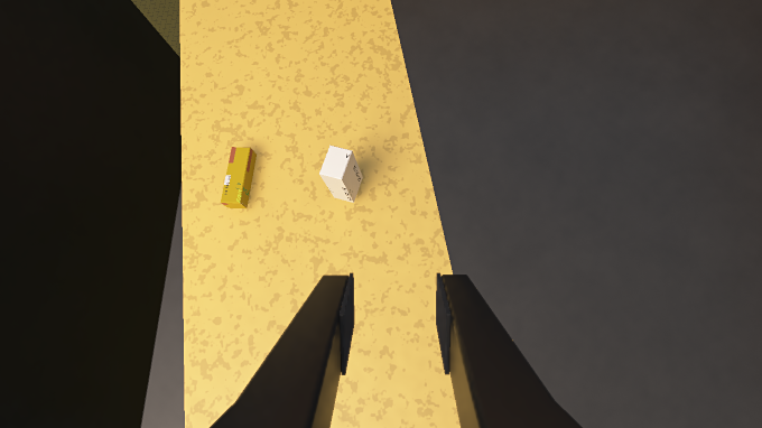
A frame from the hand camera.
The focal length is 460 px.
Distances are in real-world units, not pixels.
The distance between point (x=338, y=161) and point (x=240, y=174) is 12 centimeters.
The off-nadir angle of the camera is 18°.
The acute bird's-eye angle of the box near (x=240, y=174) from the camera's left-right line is 86°.
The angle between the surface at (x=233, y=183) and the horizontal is 0°.
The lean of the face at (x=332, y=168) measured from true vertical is 90°.
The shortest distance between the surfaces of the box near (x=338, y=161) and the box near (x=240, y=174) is 9 centimeters.
